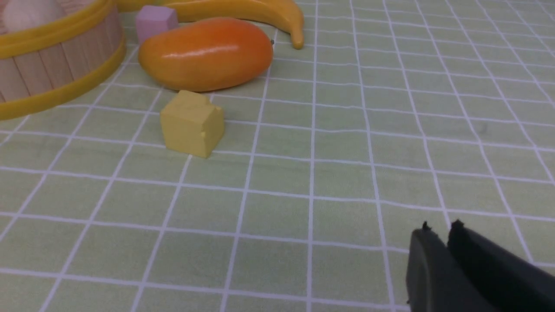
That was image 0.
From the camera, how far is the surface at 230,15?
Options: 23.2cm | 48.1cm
48.1cm
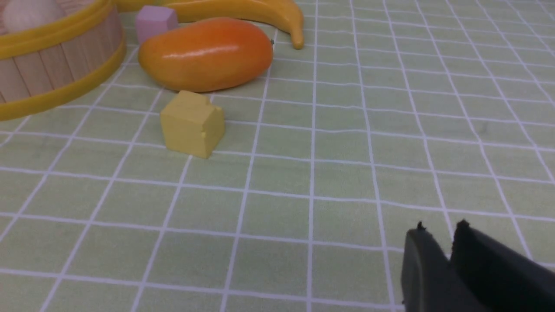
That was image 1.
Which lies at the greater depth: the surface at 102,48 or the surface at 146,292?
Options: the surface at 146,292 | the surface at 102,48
the surface at 102,48
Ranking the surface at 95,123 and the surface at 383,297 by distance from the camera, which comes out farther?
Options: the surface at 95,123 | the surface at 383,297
the surface at 95,123
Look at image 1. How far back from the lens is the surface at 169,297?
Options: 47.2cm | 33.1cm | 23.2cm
23.2cm
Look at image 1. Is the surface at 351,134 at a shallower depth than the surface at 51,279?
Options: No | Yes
No
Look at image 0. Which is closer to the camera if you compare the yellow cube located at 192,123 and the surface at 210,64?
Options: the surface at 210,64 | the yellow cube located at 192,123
the yellow cube located at 192,123
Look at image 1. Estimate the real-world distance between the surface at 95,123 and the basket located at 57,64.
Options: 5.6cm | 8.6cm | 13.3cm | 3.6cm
5.6cm
